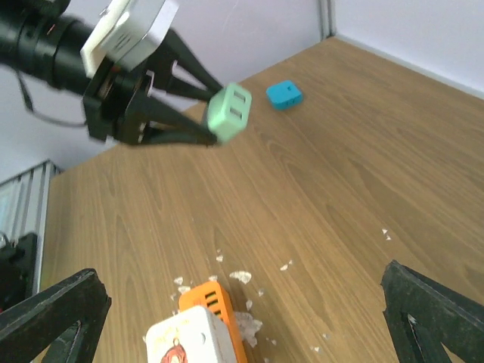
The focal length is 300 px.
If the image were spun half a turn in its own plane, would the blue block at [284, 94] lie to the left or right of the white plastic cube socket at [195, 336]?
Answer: Left.
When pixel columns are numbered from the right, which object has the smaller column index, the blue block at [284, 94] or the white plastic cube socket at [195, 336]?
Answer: The blue block.
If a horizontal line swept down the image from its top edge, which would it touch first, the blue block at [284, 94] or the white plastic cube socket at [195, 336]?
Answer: The blue block.
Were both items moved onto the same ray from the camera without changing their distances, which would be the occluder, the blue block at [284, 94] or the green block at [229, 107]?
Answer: The green block.
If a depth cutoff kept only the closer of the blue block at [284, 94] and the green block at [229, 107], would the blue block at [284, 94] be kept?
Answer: No.
